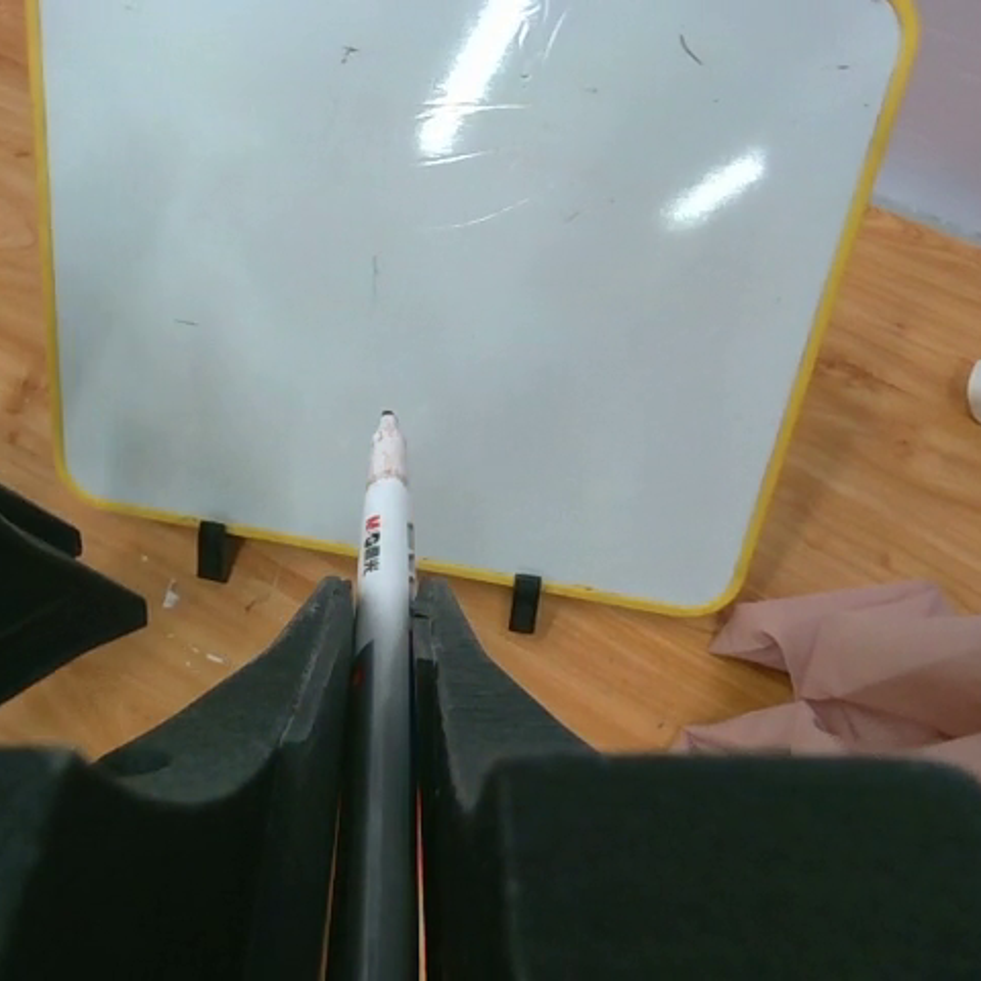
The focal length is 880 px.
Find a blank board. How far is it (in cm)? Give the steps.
Position in the image: (477, 215)
Edge pixels: (52, 306), (826, 306)
Apparent size = 826 - 52 = 774 px
Real size: about 34.5 cm
Depth = focal length * real size / apparent size = 880 * 34.5 / 774 = 39.2 cm
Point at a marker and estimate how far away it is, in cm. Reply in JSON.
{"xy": [375, 945], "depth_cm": 8.6}
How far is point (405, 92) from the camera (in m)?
0.350
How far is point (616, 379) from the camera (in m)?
0.386
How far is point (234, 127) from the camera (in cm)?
36.7
